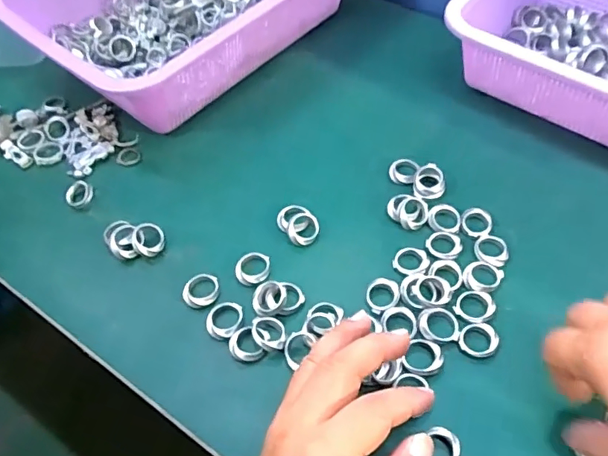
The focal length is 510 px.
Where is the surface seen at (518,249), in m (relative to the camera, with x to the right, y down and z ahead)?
(0.151, 0.015, 0.360)

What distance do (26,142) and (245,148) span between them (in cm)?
19.2

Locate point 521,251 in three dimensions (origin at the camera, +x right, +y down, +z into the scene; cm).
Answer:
(15.2, 1.6, 35.8)

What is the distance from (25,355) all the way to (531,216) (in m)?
1.021

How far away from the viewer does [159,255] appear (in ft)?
1.245

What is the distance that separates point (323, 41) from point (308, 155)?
0.152 m

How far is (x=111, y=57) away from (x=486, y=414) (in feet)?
1.399

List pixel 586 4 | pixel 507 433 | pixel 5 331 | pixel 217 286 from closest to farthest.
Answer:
pixel 507 433 < pixel 217 286 < pixel 586 4 < pixel 5 331

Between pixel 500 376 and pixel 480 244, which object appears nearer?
pixel 500 376

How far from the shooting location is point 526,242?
1.188ft

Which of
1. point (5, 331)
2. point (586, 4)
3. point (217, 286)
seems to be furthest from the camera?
point (5, 331)

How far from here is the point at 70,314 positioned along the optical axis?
0.358m

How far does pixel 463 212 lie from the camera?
0.377 metres

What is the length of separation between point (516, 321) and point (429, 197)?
0.109m

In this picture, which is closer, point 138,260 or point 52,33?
point 138,260

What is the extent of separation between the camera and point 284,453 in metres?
0.235

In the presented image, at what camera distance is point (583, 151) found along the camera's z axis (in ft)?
1.327

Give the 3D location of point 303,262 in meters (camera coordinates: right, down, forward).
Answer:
(0.000, 0.025, 0.367)

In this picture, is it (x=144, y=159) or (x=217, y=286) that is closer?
(x=217, y=286)

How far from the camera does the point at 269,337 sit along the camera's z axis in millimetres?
332

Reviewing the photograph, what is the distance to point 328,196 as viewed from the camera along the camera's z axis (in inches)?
15.75

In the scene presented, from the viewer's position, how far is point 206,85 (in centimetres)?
45.7

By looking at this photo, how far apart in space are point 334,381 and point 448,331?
10.6 cm
